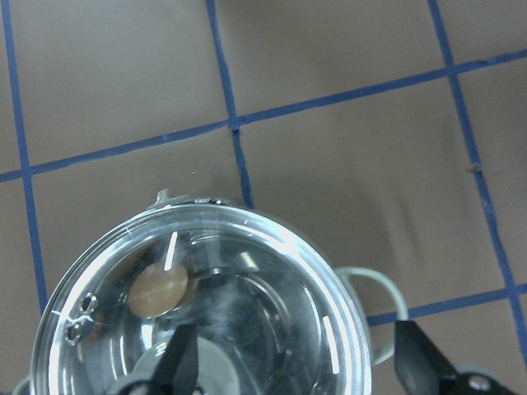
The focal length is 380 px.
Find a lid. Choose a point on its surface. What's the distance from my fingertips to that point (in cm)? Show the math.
Where the fingertips would meet: at (293, 335), depth ~ 16.0 cm
Lid: at (211, 267), depth ~ 36.4 cm
Ahead = object depth - fingertip depth = 36.4 - 16.0 = 20.4 cm
Right of the fingertips ~ -6.3 cm
Down from the fingertips ~ 0.8 cm
Straight-line distance = sqrt(ahead**2 + right**2 + down**2) = sqrt(20.4**2 + (-6.3)**2 + 0.8**2) = 21.4 cm
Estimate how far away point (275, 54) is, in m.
0.428
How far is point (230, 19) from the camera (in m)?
0.436
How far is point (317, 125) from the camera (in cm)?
41.7
